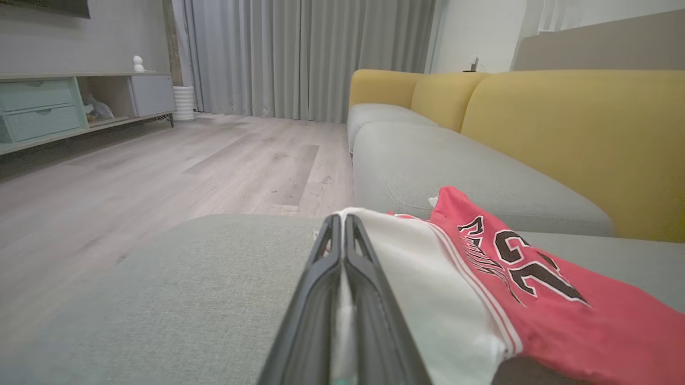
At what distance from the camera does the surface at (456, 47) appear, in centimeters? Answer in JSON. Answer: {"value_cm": 238.1}
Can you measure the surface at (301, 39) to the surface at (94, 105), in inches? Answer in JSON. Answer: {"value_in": 88.4}
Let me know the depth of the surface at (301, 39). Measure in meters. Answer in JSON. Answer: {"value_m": 3.122}
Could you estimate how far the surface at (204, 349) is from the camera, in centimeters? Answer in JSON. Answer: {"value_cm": 19.3}
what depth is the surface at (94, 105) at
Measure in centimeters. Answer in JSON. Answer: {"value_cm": 181.1}
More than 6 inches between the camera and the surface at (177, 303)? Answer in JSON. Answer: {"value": true}
